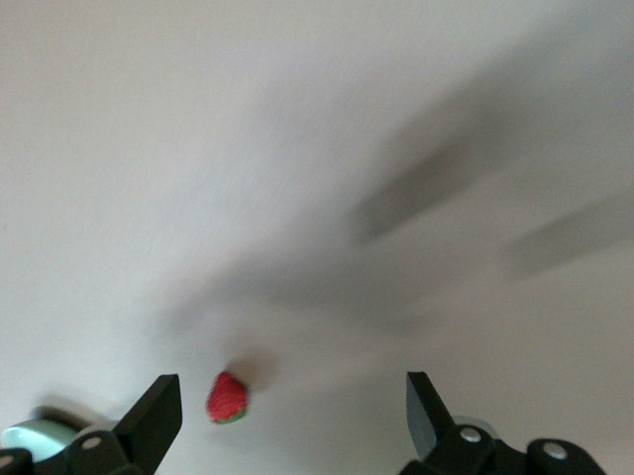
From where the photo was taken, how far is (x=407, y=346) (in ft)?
0.738

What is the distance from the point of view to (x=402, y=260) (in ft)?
0.648

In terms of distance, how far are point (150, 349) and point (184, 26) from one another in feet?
0.838

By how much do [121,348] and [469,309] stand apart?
0.295 metres

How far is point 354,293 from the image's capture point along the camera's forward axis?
0.219 meters

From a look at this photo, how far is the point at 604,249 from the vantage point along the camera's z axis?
16.4 cm

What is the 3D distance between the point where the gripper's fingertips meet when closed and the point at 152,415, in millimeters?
59

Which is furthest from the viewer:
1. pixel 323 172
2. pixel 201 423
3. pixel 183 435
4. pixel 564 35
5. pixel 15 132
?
pixel 183 435

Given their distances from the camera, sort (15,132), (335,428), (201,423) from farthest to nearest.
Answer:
1. (201,423)
2. (335,428)
3. (15,132)

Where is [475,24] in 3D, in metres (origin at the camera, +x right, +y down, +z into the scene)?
(0.058, -0.079, 0.140)

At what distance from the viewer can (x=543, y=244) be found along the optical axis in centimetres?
17.1

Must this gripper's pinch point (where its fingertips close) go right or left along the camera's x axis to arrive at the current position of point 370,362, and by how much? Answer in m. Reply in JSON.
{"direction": "right", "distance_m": 0.043}

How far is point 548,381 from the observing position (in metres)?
0.206

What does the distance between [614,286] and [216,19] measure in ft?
0.700

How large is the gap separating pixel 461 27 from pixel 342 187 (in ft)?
0.271

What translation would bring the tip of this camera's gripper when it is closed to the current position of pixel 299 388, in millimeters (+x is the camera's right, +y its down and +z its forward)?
(-4, 50, 116)

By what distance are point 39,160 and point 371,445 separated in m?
0.306

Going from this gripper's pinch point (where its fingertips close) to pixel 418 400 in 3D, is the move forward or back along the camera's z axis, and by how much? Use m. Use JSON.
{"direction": "back", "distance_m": 0.036}

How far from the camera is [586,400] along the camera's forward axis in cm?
20.3

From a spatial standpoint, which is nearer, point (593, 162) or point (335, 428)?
point (593, 162)

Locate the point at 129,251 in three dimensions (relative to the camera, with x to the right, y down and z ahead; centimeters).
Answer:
(-13.3, 0.9, 26.6)

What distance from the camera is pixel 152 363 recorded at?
33.3 centimetres

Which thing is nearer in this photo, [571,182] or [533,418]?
[571,182]

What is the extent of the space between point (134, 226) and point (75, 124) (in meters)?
0.069

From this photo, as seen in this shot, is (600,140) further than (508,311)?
No

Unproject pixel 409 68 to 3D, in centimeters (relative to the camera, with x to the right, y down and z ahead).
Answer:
(3.6, -6.9, 15.4)

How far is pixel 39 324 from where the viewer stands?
36.5 centimetres
